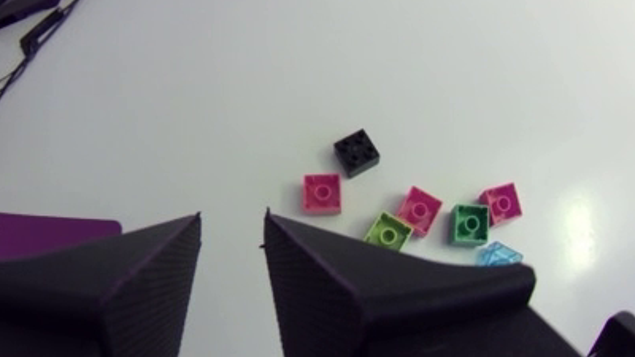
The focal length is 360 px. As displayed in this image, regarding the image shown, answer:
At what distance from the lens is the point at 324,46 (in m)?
0.389

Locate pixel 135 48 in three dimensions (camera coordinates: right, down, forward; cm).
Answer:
(-24.4, -17.6, 42.3)

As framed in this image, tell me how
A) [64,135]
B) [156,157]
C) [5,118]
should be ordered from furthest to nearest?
[5,118], [64,135], [156,157]

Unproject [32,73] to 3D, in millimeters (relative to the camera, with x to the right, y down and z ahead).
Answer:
(-462, -163, 438)

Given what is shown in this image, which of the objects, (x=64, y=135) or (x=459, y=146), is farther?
(x=64, y=135)

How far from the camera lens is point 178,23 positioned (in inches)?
16.98

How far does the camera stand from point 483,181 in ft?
1.045

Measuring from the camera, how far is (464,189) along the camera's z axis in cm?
31.8

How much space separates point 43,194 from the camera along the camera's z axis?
0.353 m

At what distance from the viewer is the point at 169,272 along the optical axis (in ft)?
0.257

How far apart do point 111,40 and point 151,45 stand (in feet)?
0.270

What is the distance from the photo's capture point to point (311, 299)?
7.4 centimetres

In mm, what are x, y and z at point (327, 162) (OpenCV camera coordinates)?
(10, -15, 340)

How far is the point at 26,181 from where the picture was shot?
36.3 cm

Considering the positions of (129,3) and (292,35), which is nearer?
(292,35)

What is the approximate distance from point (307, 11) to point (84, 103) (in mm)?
319

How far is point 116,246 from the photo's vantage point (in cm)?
6.8

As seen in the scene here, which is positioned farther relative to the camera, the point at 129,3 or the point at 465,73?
the point at 129,3

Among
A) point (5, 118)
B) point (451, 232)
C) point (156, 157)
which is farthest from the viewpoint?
point (5, 118)

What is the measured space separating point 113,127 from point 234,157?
6.56 inches

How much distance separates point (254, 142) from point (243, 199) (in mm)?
60

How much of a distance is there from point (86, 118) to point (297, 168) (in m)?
0.286

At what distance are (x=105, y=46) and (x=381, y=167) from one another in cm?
41.8
